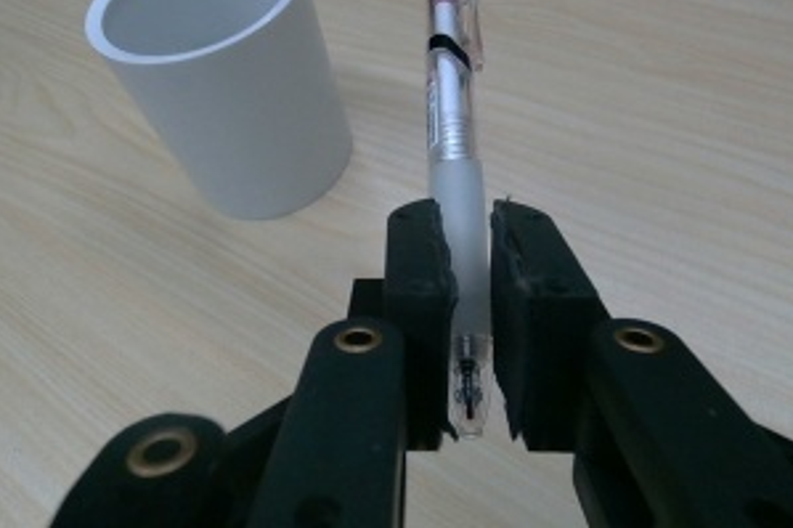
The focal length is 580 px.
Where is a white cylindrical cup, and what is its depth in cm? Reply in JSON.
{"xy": [218, 72], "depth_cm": 20.2}
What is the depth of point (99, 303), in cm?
25.4
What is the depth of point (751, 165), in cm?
25.3
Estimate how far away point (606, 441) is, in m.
0.07
